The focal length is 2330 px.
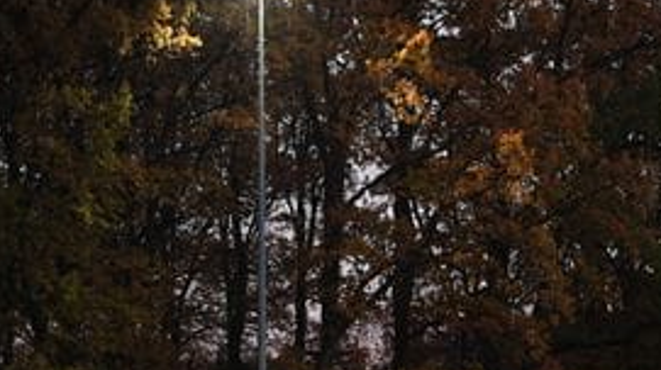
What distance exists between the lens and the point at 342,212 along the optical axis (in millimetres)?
51842

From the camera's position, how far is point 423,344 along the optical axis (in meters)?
55.3

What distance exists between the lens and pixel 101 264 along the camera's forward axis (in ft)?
165

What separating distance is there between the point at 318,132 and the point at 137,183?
4791 mm

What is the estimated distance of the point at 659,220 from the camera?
6146 cm

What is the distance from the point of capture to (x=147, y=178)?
166 feet

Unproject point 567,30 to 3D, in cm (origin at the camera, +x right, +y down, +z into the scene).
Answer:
(588, -385, 5776)

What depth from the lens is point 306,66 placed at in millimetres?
51398

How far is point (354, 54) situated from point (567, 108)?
5256 mm

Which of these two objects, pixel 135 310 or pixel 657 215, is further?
pixel 657 215

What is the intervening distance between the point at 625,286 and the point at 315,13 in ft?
40.1

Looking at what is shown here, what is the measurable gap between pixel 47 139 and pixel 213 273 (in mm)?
7638

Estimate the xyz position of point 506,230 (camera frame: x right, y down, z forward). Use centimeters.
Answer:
(388, 100, 5138)

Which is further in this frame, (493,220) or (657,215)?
(657,215)

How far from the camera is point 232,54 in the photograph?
52772 mm

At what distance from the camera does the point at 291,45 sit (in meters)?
50.7

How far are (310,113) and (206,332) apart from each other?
22.2 ft

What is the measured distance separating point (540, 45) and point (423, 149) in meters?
5.53

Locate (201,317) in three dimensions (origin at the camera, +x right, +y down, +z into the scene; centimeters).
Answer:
(-311, 320, 5592)

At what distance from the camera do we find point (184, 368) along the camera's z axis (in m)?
54.4
